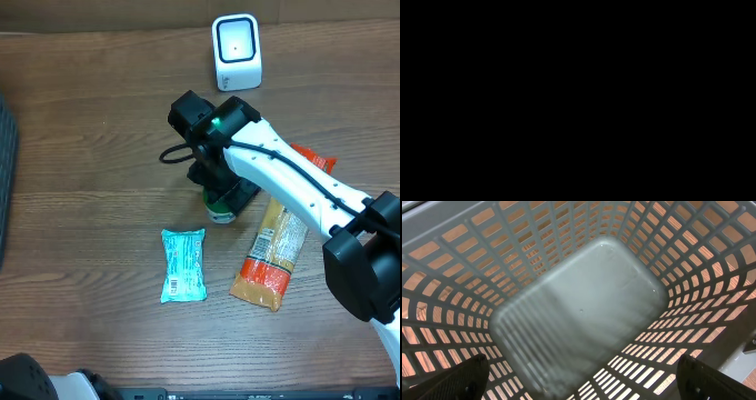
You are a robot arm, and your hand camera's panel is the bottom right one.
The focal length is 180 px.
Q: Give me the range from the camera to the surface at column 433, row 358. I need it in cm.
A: About 20.8 cm
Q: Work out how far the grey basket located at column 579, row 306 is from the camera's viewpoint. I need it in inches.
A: About 15.5 in
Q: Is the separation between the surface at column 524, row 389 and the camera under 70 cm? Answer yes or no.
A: Yes
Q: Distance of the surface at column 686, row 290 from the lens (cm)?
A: About 34.0 cm
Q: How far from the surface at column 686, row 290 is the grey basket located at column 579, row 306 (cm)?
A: About 21.4 cm
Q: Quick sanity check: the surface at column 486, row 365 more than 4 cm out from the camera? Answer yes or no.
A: Yes
